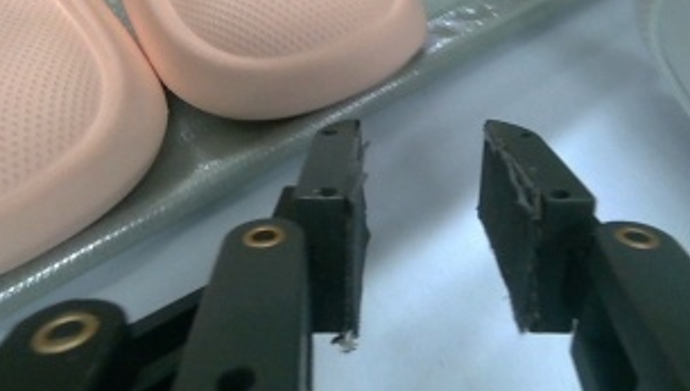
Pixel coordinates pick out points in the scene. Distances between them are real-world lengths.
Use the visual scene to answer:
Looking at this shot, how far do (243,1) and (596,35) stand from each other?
0.133 metres

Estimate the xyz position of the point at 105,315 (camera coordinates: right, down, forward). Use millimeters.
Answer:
(-30, 15, 66)

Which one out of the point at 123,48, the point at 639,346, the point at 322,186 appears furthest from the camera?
the point at 123,48

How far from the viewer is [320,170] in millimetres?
90

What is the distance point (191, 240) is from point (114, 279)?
0.84 inches

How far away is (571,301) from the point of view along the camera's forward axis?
8.0cm

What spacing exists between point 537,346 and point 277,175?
0.088 metres

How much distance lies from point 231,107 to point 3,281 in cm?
7.0

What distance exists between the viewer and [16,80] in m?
0.127

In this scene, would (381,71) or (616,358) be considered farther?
(381,71)

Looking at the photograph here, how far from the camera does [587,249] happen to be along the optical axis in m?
0.075

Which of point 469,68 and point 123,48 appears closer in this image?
point 123,48

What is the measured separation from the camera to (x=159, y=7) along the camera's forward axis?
0.471 feet

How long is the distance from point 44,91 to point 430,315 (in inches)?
4.42

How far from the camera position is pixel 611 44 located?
177 millimetres

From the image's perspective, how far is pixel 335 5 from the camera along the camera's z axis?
0.457ft

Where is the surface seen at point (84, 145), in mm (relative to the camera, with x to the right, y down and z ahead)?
(-61, -12, 122)

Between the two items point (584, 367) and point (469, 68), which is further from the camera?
point (469, 68)

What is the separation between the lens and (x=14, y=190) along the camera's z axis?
0.380 feet

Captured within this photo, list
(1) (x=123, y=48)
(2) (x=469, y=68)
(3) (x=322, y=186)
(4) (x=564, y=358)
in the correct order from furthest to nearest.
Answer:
(2) (x=469, y=68) > (1) (x=123, y=48) > (4) (x=564, y=358) > (3) (x=322, y=186)

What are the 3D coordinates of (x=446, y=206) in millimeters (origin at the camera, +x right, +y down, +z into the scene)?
(31, 3, 146)

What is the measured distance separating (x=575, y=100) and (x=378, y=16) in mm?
77

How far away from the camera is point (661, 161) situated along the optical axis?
151 mm
